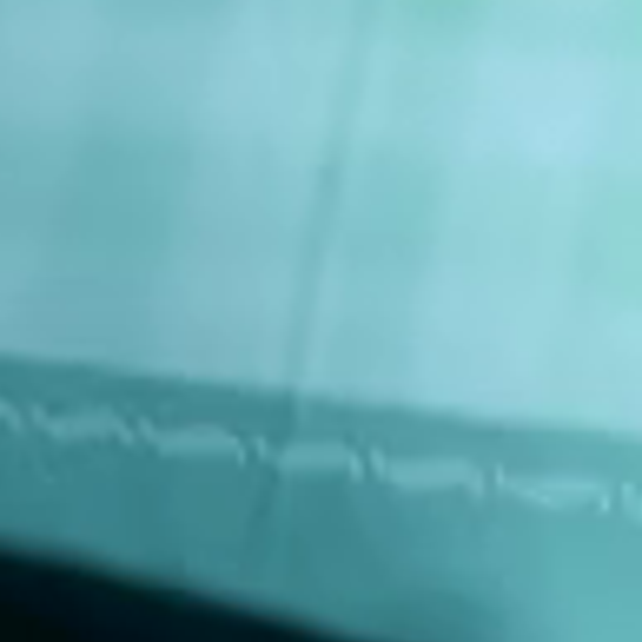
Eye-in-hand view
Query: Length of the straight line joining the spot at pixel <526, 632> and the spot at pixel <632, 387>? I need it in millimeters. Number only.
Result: 76
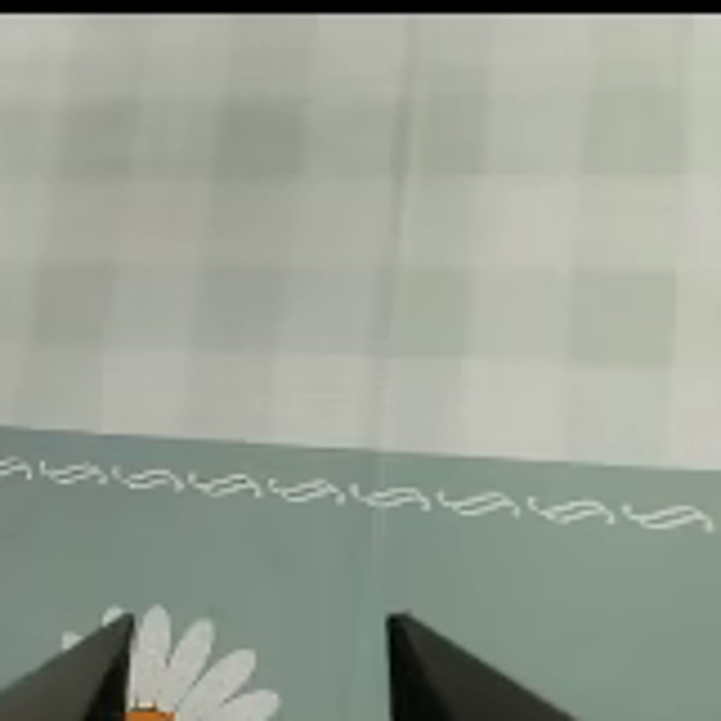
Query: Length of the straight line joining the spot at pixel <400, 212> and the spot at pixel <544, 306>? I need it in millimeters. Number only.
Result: 73
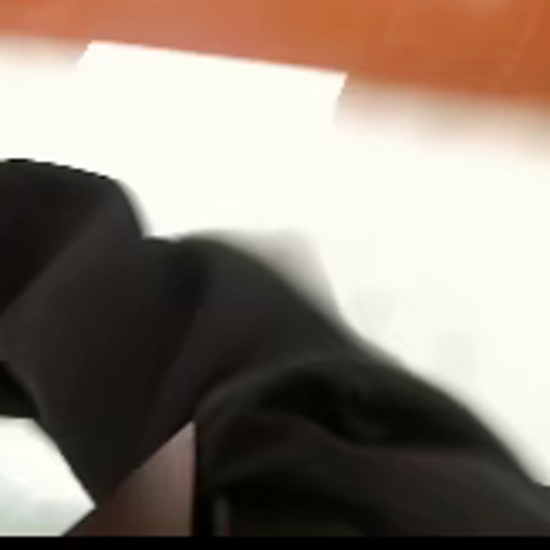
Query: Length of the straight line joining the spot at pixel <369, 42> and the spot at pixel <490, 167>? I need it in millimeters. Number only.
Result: 164
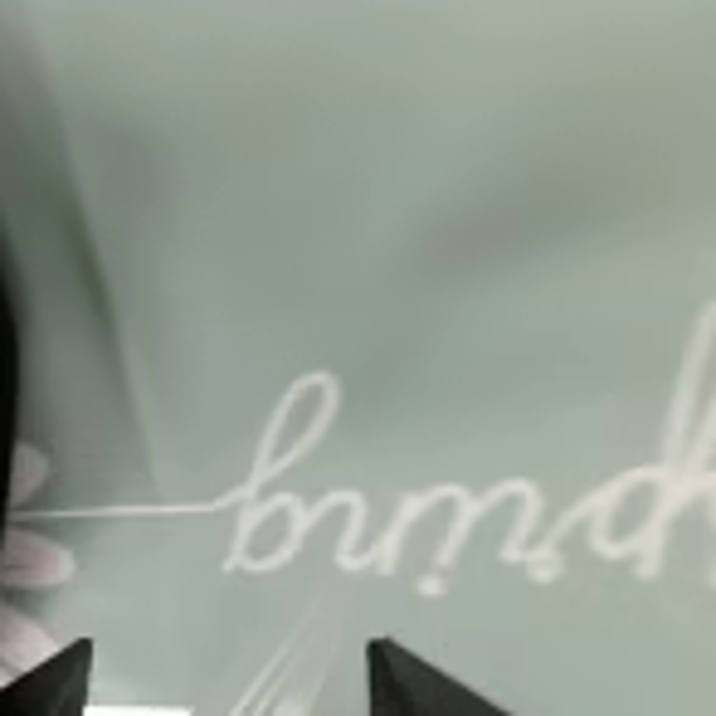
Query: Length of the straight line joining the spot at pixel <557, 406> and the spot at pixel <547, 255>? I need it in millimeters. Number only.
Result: 25
